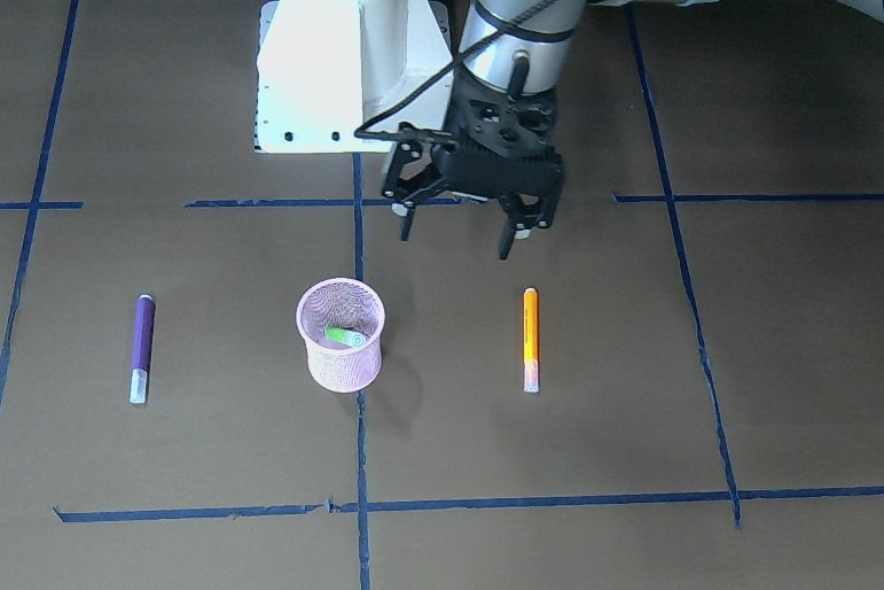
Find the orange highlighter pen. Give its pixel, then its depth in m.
(530, 301), 0.935 m
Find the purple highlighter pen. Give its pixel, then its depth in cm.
(143, 341), 89.2 cm
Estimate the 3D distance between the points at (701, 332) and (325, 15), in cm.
58.1
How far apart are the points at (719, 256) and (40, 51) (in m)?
0.94
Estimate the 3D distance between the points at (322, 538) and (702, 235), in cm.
61.1
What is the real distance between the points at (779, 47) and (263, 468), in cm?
94.6
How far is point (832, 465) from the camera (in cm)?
88.1
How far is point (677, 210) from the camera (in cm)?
101.3
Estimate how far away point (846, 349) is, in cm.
93.8
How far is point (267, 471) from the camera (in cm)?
84.7
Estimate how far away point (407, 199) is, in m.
0.67
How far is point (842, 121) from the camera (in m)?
1.08
